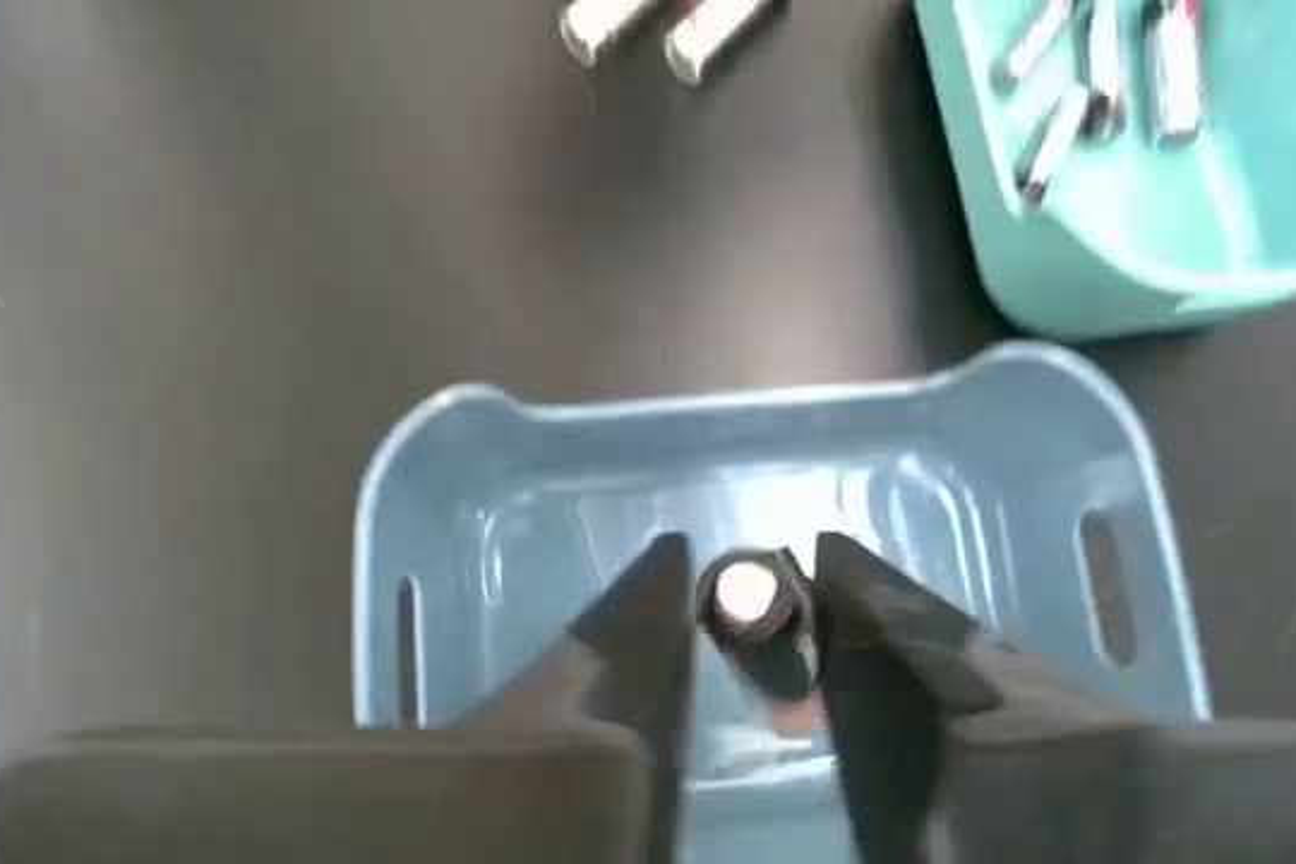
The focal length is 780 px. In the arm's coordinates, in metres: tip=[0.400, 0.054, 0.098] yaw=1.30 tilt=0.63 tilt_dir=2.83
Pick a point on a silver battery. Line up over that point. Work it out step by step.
Silver battery: pixel (692, 37)
Spot straight below the gripper: (696, 607)
Offset right in the picture: about -0.001 m
Offset up in the picture: about 0.167 m
Picture right, in the arm's axes = (cos(yaw), sin(yaw)) = (cos(1.30), sin(1.30)) = (0.267, 0.964)
Picture up, in the arm's axes = (-sin(yaw), cos(yaw)) = (-0.964, 0.267)
Move = offset right * picture right + offset up * picture up = -0.001 * (0.267, 0.964) + 0.167 * (-0.964, 0.267) = (-0.161, 0.044) m
Goal = tip + move = (0.400, 0.054) + (-0.161, 0.044) = (0.239, 0.098) m
Distance to move = sqrt((-0.161)^2 + 0.044^2) = 0.167 m
Lined up before moving (within 0.02 m)? 0.167 >= 0.02, so no
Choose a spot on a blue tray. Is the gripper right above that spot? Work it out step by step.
Blue tray: pixel (954, 466)
Spot straight below the gripper: (696, 607)
Offset right in the picture: about 0.067 m
Offset up in the picture: about 0.035 m
Picture right, in the arm's axes = (cos(yaw), sin(yaw)) = (cos(1.30), sin(1.30)) = (0.267, 0.964)
Picture up, in the arm's axes = (-sin(yaw), cos(yaw)) = (-0.964, 0.267)
Move = offset right * picture right + offset up * picture up = 0.067 * (0.267, 0.964) + 0.035 * (-0.964, 0.267) = (-0.016, 0.074) m
Goal = tip + move = (0.400, 0.054) + (-0.016, 0.074) = (0.384, 0.128) m
Distance to move = sqrt((-0.016)^2 + 0.074^2) = 0.076 m
Lined up (within 0.02 m)? 0.076 >= 0.02, so no
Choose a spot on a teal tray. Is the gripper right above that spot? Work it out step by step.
Teal tray: pixel (1198, 231)
Spot straight below the gripper: (696, 607)
Offset right in the picture: about 0.147 m
Offset up in the picture: about 0.106 m
Picture right, in the arm's axes = (cos(yaw), sin(yaw)) = (cos(1.30), sin(1.30)) = (0.267, 0.964)
Picture up, in the arm's axes = (-sin(yaw), cos(yaw)) = (-0.964, 0.267)
Move = offset right * picture right + offset up * picture up = 0.147 * (0.267, 0.964) + 0.106 * (-0.964, 0.267) = (-0.063, 0.170) m
Goal = tip + move = (0.400, 0.054) + (-0.063, 0.170) = (0.337, 0.224) m
Distance to move = sqrt((-0.063)^2 + 0.170^2) = 0.181 m
Lined up (within 0.02 m)? 0.181 >= 0.02, so no
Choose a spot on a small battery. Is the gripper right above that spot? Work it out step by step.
Small battery: pixel (1172, 58)
Spot straight below the gripper: (696, 607)
Offset right in the picture: about 0.143 m
Offset up in the picture: about 0.159 m
Picture right, in the arm's axes = (cos(yaw), sin(yaw)) = (cos(1.30), sin(1.30)) = (0.267, 0.964)
Picture up, in the arm's axes = (-sin(yaw), cos(yaw)) = (-0.964, 0.267)
Move = offset right * picture right + offset up * picture up = 0.143 * (0.267, 0.964) + 0.159 * (-0.964, 0.267) = (-0.115, 0.180) m
Goal = tip + move = (0.400, 0.054) + (-0.115, 0.180) = (0.285, 0.234) m
Distance to move = sqrt((-0.115)^2 + 0.180^2) = 0.214 m
Lined up (within 0.02 m)? 0.214 >= 0.02, so no
